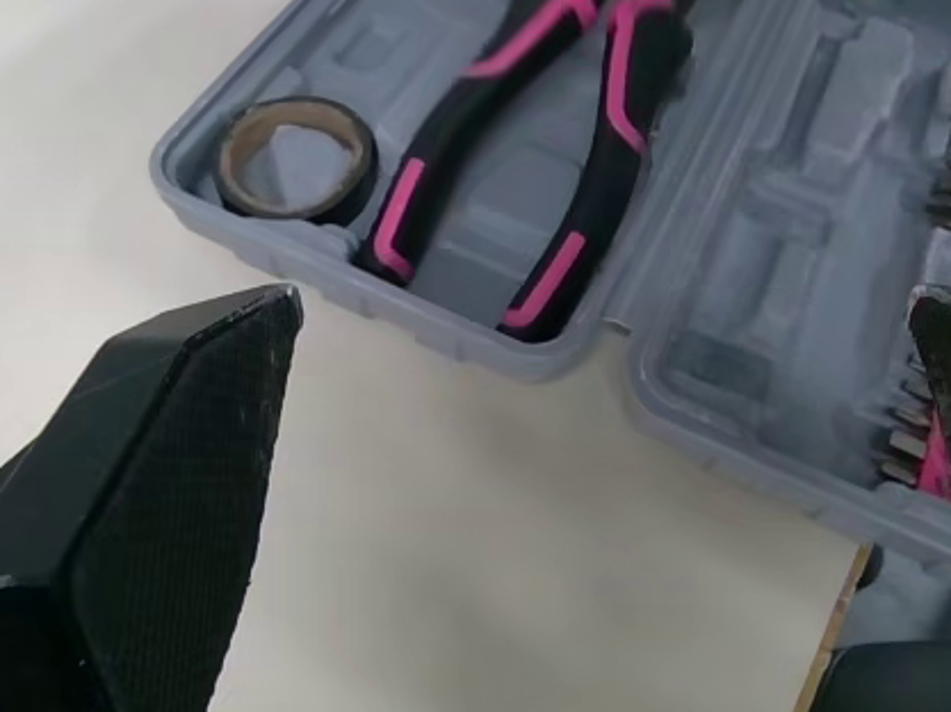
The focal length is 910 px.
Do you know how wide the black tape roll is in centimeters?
4.3 cm.
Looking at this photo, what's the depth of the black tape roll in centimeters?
24.5 cm.
